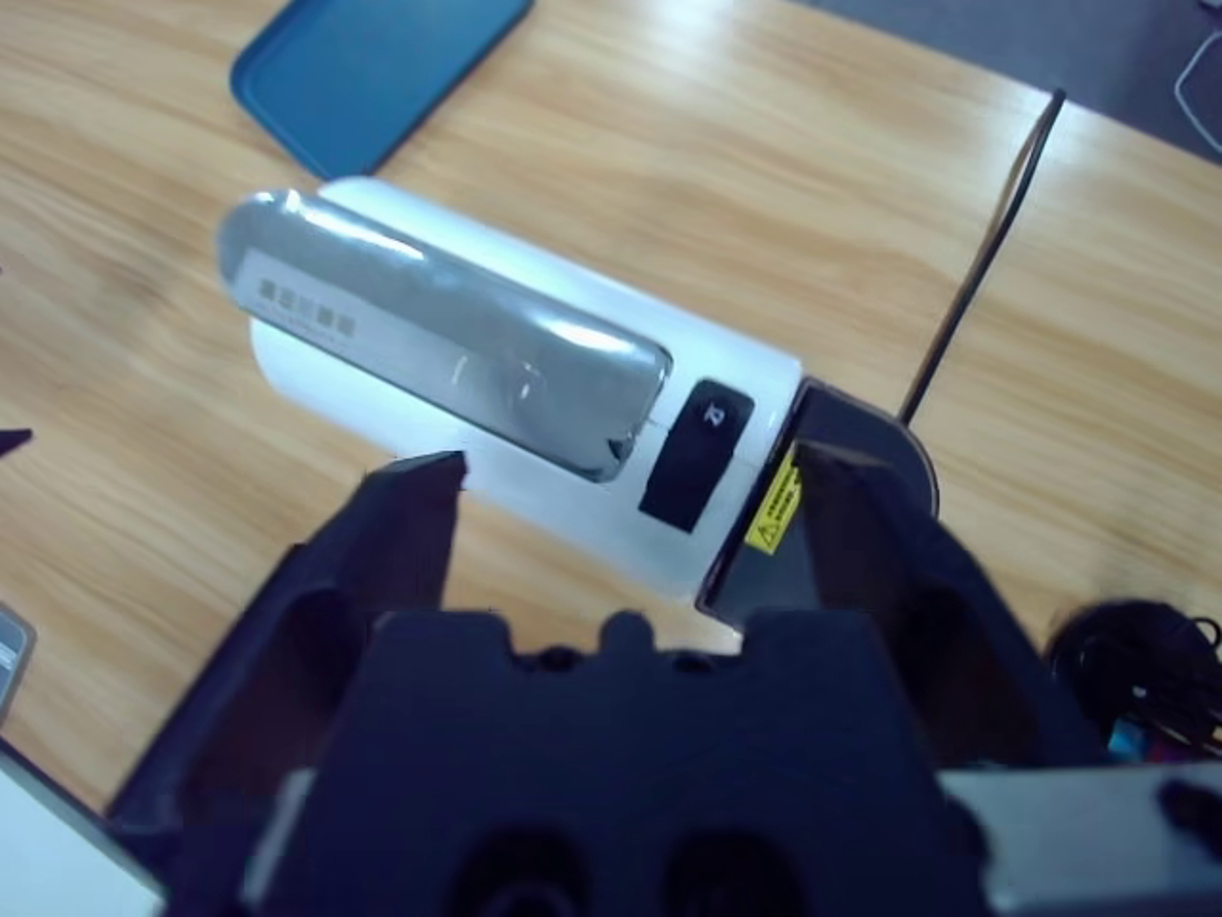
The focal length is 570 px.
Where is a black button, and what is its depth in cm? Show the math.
Position in the image: (694, 459)
Edge pixels: (663, 521), (729, 388)
Apparent size = √((729 − 663)² + (521 − 388)²) = 148 px
Actual size ≈ 4.7 cm
Distance from the camera = focal length × actual size ÷ apparent size = 570 × 4.7 ÷ 148 = 18.1 cm
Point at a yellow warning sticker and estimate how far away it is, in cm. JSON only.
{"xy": [783, 497], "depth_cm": 22.5}
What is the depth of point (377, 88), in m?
0.449
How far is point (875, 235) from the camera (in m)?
0.397
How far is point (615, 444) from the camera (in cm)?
18.3
